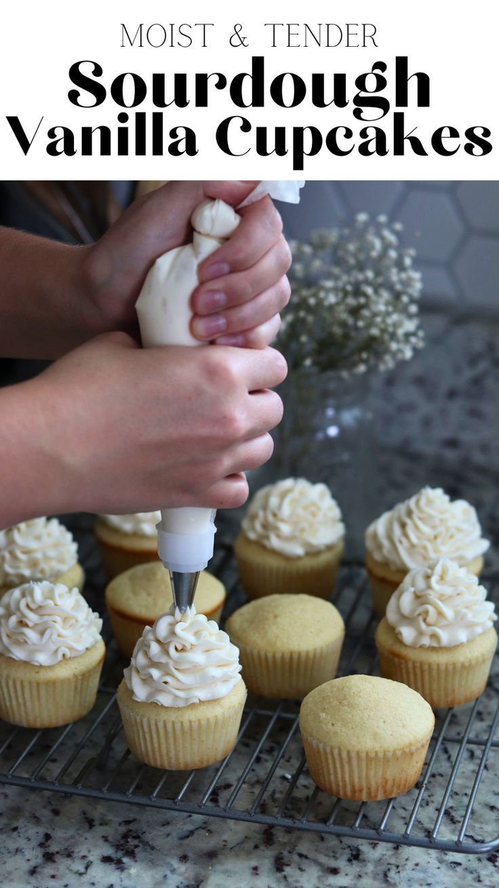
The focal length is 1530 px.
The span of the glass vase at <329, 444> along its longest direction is 5.3 inches.
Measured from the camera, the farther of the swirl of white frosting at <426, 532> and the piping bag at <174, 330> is the swirl of white frosting.
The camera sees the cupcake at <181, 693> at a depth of 31.2 inches.
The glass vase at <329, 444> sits 41.5 inches from the camera.
